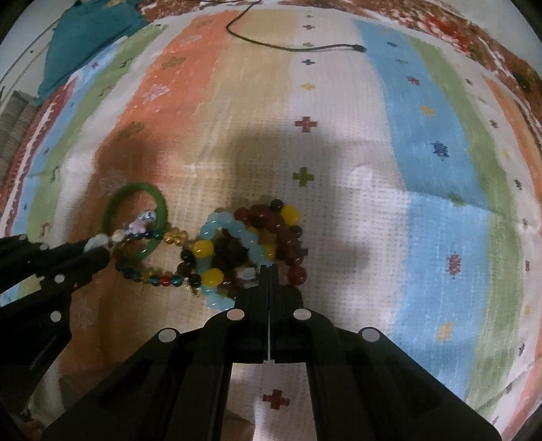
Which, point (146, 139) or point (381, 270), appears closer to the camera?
point (381, 270)

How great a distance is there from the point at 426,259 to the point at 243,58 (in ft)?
0.967

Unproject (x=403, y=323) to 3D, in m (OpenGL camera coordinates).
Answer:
(0.098, -0.077, -0.126)

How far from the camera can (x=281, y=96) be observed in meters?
0.192

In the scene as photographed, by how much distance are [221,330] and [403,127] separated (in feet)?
0.739

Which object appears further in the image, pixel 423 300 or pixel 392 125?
pixel 392 125

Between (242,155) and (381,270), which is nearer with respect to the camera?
(381,270)

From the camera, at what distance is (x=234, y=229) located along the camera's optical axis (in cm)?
14.0

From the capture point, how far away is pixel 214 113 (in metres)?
0.192

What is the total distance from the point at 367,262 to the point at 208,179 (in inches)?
5.45

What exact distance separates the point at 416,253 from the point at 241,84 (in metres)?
0.234

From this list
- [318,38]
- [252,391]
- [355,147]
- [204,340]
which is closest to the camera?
[204,340]

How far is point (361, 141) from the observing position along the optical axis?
0.170 meters

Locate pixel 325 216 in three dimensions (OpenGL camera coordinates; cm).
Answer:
(3.9, 0.3, -15.4)

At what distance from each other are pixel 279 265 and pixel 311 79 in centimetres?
19.5

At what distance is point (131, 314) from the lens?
14.0 cm

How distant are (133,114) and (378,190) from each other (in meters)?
0.277

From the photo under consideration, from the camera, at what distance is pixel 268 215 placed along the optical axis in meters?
0.149

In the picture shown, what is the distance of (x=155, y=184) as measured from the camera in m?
0.174

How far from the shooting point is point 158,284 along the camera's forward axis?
0.147 m

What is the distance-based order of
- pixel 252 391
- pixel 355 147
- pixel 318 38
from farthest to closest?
pixel 318 38
pixel 355 147
pixel 252 391

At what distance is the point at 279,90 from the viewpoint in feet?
0.640

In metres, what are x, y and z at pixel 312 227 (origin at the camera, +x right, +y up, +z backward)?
(0.030, -0.005, -0.153)
